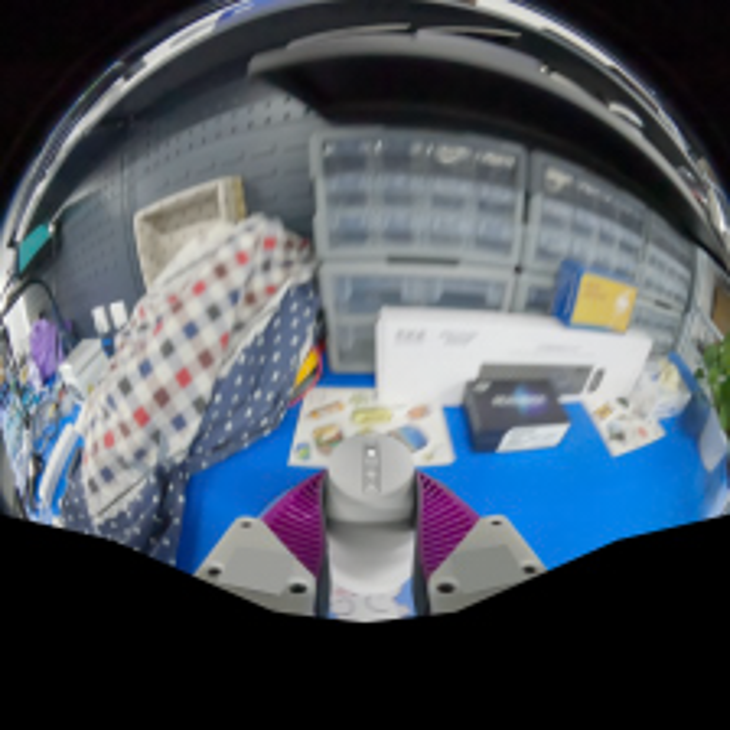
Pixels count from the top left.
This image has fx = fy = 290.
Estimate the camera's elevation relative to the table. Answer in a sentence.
It's 30.3 centimeters up.
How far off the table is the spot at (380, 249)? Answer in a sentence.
It's 21.2 centimeters up.
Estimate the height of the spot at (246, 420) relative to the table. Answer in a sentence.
Its height is 5.3 centimeters.
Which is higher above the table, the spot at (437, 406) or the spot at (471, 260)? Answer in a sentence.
It's the spot at (471, 260).
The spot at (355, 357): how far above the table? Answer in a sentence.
Its height is 3.9 centimeters.
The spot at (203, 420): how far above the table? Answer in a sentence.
It's 7.2 centimeters up.
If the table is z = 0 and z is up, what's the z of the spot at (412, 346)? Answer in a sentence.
It's 10.3 centimeters up.
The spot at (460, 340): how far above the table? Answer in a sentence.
It's 11.3 centimeters up.
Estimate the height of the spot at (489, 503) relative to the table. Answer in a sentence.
It's 0.0 centimeters up.
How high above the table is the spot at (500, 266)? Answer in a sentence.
It's 19.8 centimeters up.
